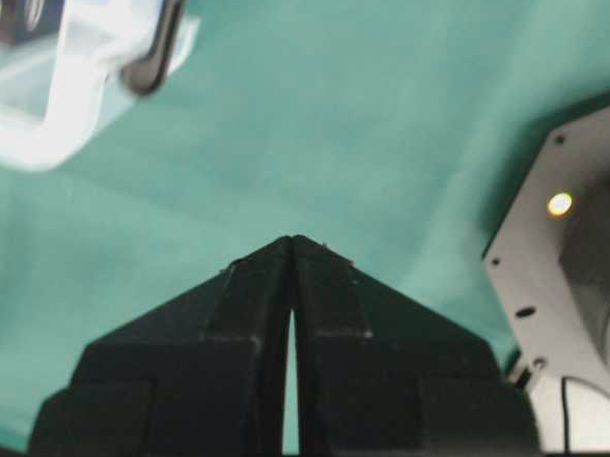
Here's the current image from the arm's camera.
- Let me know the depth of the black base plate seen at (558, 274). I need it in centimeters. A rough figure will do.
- ~40 centimetres
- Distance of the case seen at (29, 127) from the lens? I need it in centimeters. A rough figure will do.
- ~24 centimetres
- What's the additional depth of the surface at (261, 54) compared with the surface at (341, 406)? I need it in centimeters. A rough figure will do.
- ~30 centimetres
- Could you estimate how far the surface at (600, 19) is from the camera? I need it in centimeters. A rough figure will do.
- ~36 centimetres
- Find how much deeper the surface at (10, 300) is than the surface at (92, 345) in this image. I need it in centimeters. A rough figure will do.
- ~39 centimetres
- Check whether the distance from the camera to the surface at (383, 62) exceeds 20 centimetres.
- yes
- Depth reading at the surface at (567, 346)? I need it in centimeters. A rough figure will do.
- ~42 centimetres
